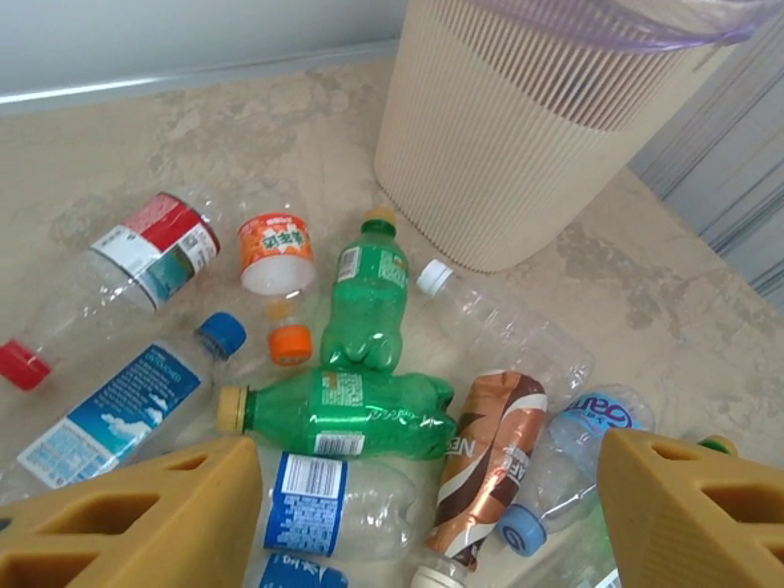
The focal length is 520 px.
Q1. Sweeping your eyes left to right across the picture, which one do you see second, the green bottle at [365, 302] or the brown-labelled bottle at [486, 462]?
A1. The brown-labelled bottle

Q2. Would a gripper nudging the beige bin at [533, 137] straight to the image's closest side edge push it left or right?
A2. Right

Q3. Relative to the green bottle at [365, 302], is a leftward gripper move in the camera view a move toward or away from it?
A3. Toward

